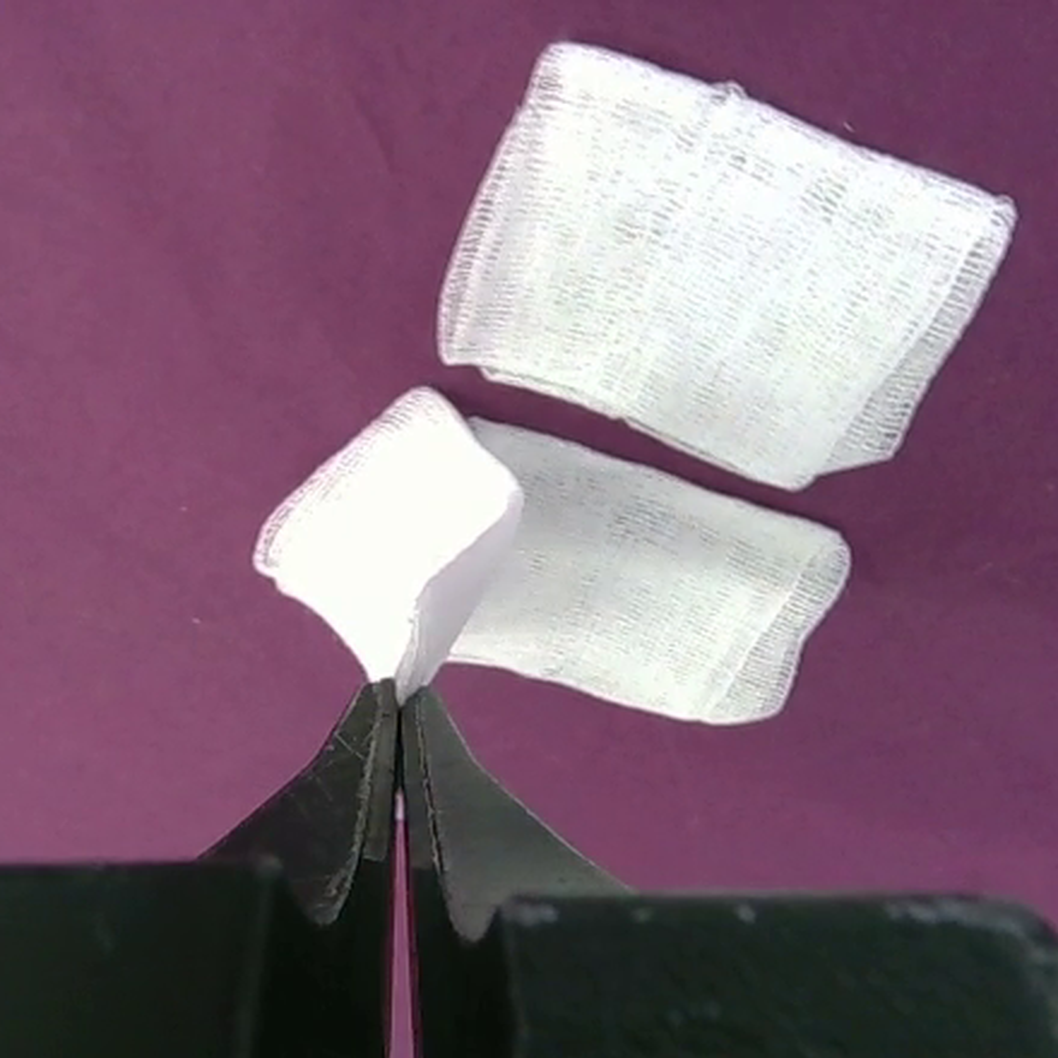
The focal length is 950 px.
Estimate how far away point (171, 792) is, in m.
0.258
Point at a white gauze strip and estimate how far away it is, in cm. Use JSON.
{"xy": [393, 539], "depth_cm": 13.8}
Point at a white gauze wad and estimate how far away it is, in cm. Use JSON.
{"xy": [691, 265], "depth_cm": 13.5}
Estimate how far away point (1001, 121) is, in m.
0.114
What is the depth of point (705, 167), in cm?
12.7
